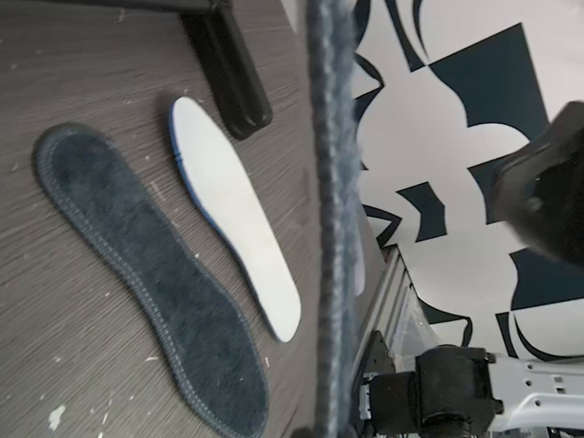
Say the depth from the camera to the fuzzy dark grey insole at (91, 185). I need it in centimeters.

26.6 centimeters.

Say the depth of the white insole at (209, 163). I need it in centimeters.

36.7 centimeters.

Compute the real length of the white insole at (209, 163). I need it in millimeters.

That's around 230 millimeters.

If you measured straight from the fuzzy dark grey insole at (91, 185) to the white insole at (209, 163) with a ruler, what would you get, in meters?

approx 0.115 meters

